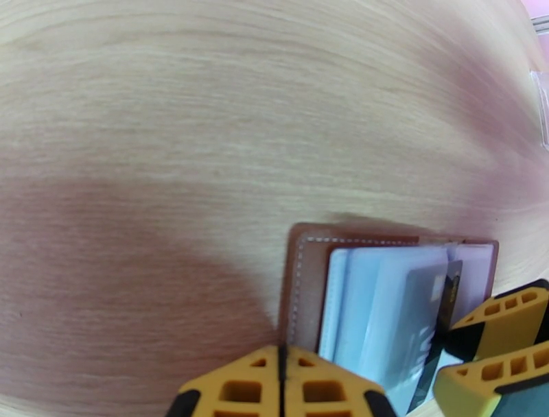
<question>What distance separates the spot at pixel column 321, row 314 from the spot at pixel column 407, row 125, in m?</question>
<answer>0.085 meters.</answer>
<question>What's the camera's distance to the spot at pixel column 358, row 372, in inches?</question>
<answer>3.8 inches.</answer>
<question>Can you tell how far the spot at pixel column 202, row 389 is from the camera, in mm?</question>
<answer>61 millimeters.</answer>
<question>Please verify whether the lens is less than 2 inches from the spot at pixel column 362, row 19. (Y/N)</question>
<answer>N.</answer>
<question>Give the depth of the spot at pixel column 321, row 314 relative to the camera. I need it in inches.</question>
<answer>3.8 inches.</answer>
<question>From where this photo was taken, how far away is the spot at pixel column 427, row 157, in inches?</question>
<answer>4.6 inches.</answer>
